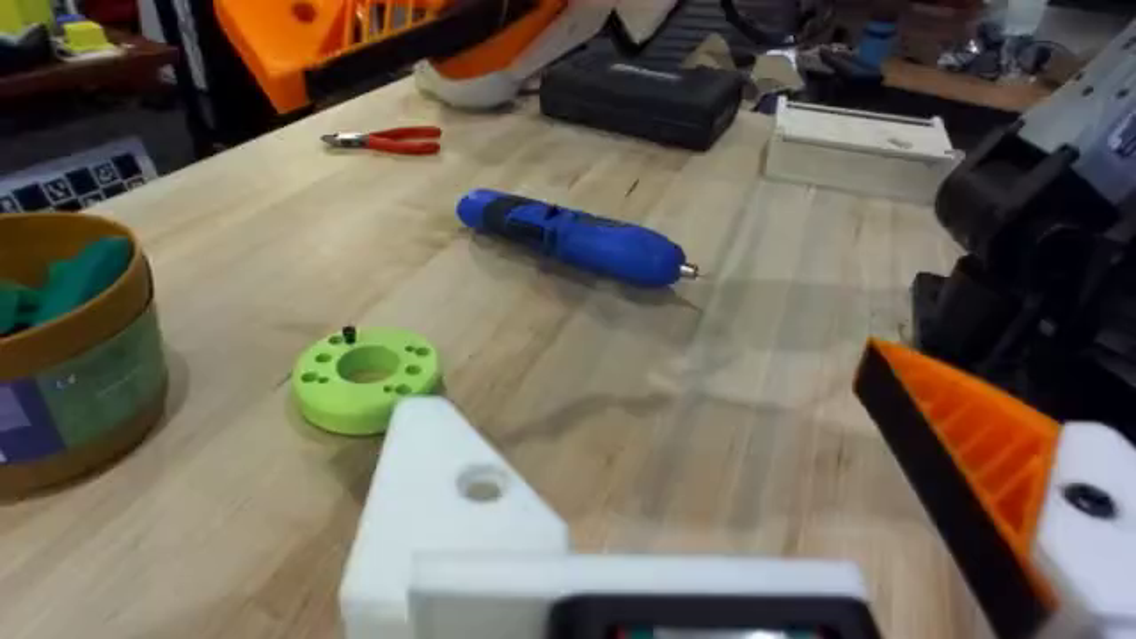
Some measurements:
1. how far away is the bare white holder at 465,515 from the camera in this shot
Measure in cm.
Around 11.9 centimeters.
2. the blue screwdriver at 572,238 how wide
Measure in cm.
Around 4.3 centimeters.
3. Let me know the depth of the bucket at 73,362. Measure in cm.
Around 30.4 centimeters.
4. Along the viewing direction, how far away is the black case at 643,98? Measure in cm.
Around 77.0 centimeters.
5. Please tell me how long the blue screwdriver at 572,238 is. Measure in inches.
Around 8.5 inches.
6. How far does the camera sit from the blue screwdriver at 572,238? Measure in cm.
Around 52.2 centimeters.
